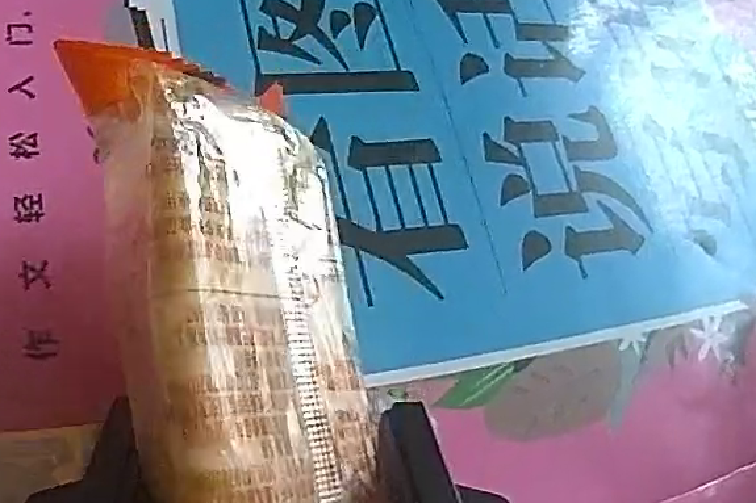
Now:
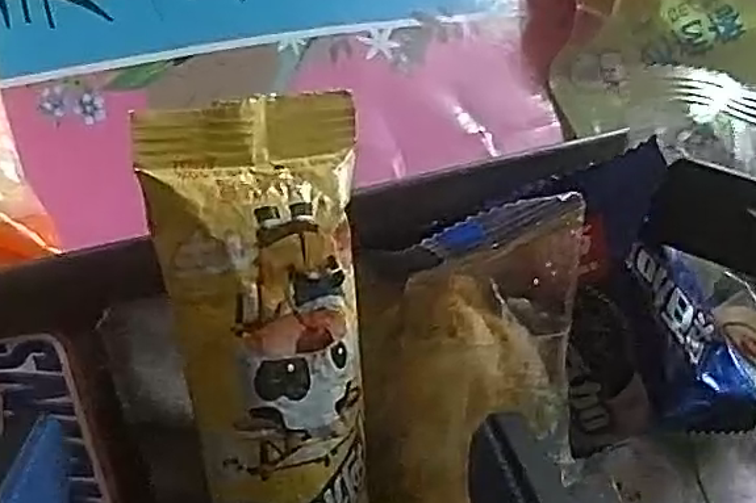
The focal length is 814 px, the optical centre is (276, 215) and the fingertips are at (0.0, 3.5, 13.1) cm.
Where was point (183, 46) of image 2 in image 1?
[525, 344]
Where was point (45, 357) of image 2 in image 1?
out of view
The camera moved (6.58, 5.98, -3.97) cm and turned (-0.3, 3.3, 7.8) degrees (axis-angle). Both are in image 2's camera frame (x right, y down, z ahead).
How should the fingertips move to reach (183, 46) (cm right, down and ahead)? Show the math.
Same point in image 1: (525, 344)
Lens distortion: small
Without the rotation = (525, 344) rotated by (0.3, -3.3, -7.8) degrees = (489, 306)
Shift in x = 489 - 183 = 306 px
Pixels from centre = 489 - 276 = 213 px
Depth = (focal length * move right - pixels from centre * move ahead) / shift = (814 * 6.58 - 213 * (-3.97)) / 306 = (5356.12 - (-845.61)) / 306 = 6201.73 / 306 = 20.3 cm
Right of the camera = (x - centre x) * depth / focal length = (183 - 276) * 20.3 / 814 = -2.3 cm
Down from the camera = (y - centre y) * depth / focal length = (46 - 215) * 20.3 / 814 = -4.2 cm
From the fingertips = (right, down, depth) - fingertips = (-2.3, -4.2, 20.3) - (0.0, 3.5, 13.1) = (-2.3, -7.7, 7.2) cm
Between the fingers? no
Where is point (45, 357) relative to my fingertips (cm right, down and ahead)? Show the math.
Same point in image 1: out of view, so can't triangulate
Depth: about 13.5 cm
Right of the camera: about -4.0 cm
Down from the camera: about 2.5 cm
From the fingertips = (right, down, depth) - fingertips = (-4.0, 2.5, 13.5) - (0.0, 3.5, 13.1) = (-4.0, -1.0, 0.4) cm
Between the fingers? maybe
